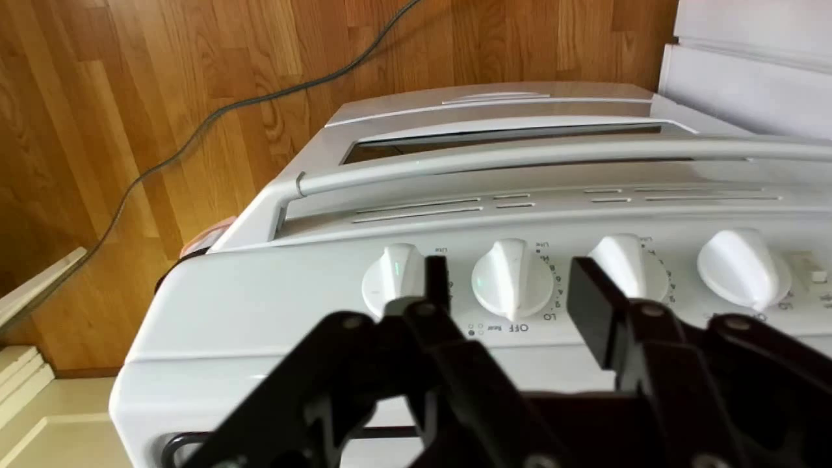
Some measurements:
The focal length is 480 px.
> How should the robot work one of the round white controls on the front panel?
Grip its raised ridge gently from both sides and twist it slowly, checking the markings as it turns.
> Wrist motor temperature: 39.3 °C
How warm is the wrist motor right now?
The wrist motor is at 39.3 °C.
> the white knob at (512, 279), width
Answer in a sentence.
My estimate is 4.7 cm.
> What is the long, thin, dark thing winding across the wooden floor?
A cable or cord
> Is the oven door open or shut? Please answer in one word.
Shut
